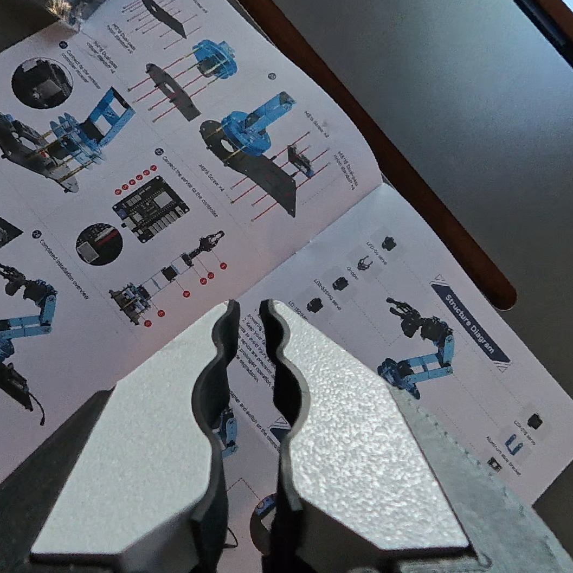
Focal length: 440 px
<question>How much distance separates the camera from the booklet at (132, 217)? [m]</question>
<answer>The depth is 0.251 m.</answer>
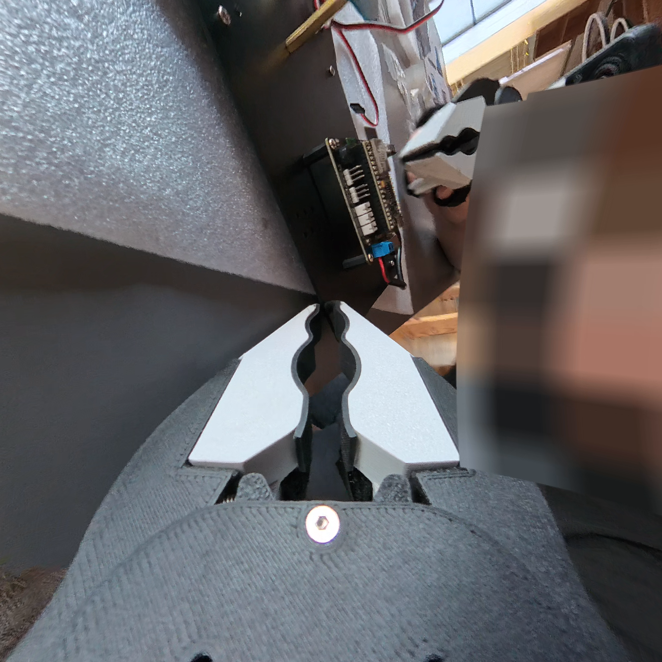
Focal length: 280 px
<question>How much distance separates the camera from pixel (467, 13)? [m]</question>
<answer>The depth is 4.561 m.</answer>
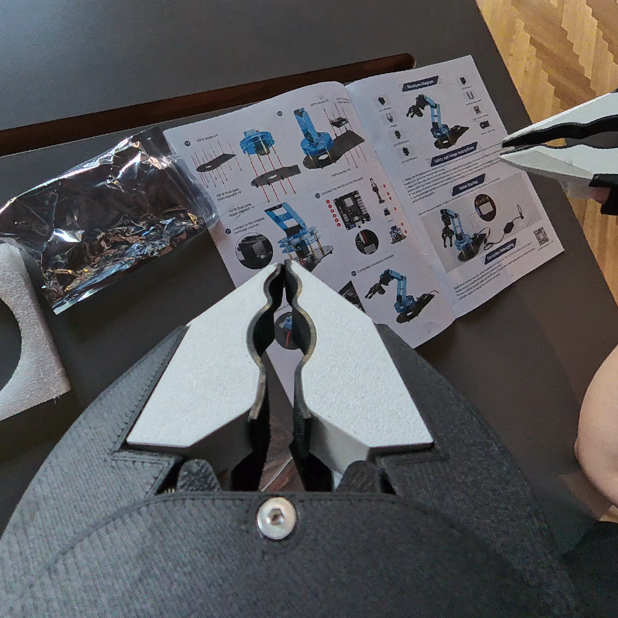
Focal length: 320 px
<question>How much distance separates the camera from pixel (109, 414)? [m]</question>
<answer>The depth is 0.069 m.</answer>
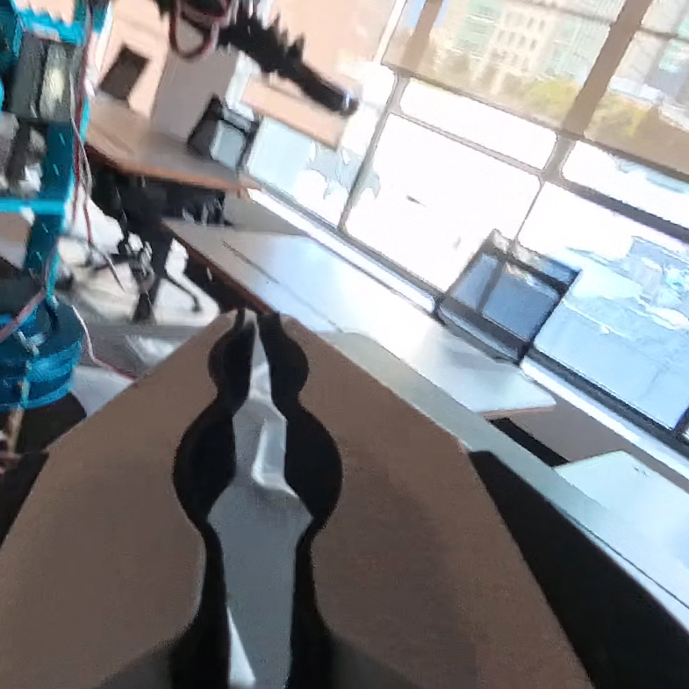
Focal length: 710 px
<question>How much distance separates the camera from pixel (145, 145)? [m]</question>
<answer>The depth is 2.959 m.</answer>
